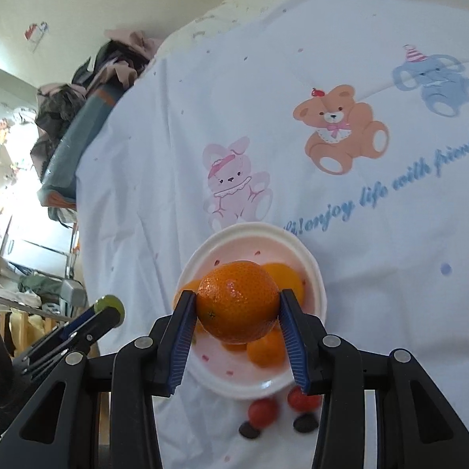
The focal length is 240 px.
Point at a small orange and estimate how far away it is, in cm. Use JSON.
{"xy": [237, 297], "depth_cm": 10.7}
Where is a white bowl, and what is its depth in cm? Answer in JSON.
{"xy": [228, 373], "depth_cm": 24.7}
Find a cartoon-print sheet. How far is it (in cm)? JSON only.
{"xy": [421, 195], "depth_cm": 18.3}
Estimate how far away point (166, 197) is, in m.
0.407
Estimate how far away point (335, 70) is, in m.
0.279
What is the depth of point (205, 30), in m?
0.585
